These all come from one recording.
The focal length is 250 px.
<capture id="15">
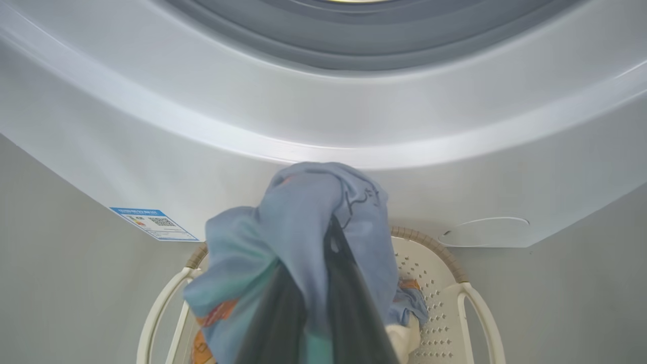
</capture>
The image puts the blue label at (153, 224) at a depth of 12.9 in.
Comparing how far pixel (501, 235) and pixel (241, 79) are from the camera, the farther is pixel (501, 235).
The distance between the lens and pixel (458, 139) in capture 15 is 7.5 in.
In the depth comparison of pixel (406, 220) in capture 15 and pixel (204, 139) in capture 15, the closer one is pixel (204, 139) in capture 15.
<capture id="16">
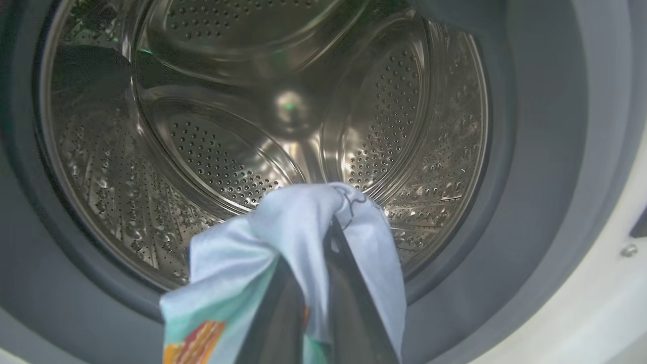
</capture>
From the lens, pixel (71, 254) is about 6.0 in away.
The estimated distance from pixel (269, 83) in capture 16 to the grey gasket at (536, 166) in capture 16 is 13.5 in.
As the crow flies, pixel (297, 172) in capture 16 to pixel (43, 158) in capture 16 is 12.6 in.
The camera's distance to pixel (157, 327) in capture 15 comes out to 8.5 in.
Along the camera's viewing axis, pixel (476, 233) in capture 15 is 13.1 in out.
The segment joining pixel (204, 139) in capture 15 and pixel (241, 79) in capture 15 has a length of 2.3 in.
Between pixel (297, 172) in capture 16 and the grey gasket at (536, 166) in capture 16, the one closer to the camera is the grey gasket at (536, 166) in capture 16.
